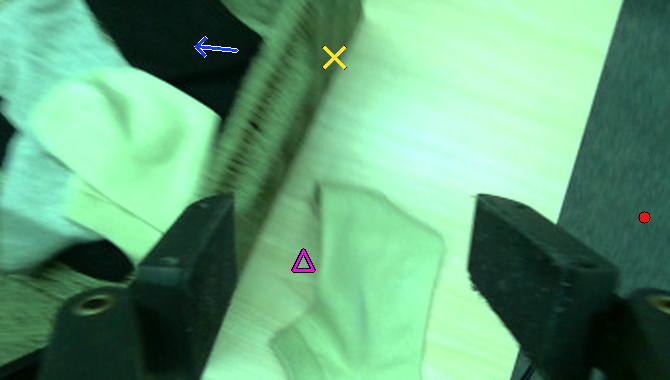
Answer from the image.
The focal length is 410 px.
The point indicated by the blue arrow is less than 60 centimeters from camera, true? yes
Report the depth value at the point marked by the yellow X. It's about 24.4 centimeters away.
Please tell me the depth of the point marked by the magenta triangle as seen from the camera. Approximately 24.8 centimeters.
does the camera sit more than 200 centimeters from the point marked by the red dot no
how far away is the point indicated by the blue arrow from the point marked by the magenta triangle Around 15.3 centimeters.
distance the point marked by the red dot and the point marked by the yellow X Close to 93.2 centimeters.
